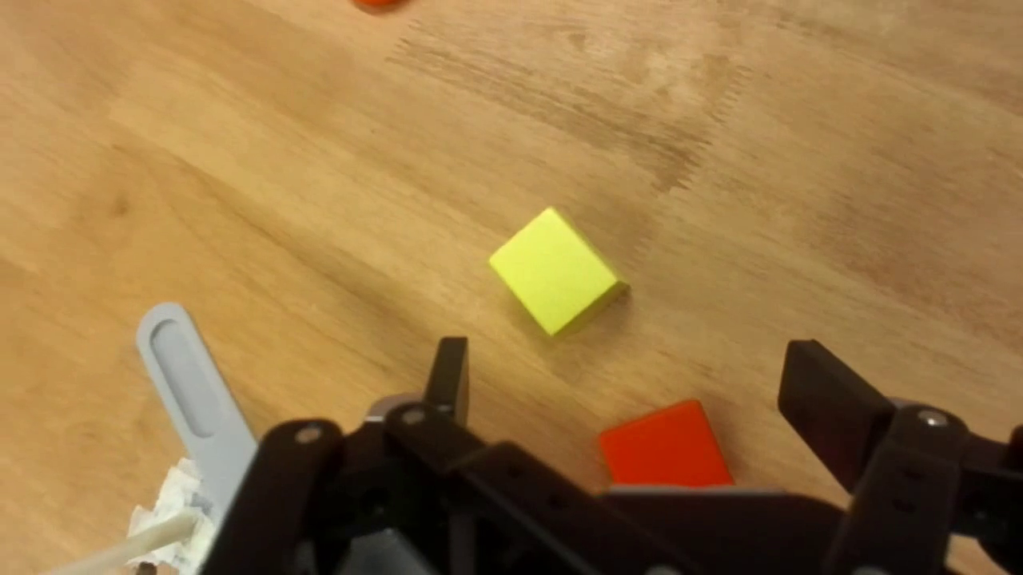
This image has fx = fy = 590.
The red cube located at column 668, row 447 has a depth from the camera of 17.3 centimeters.
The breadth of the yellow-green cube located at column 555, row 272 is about 2.9 centimeters.
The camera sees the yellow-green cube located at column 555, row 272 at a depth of 18.9 centimeters.
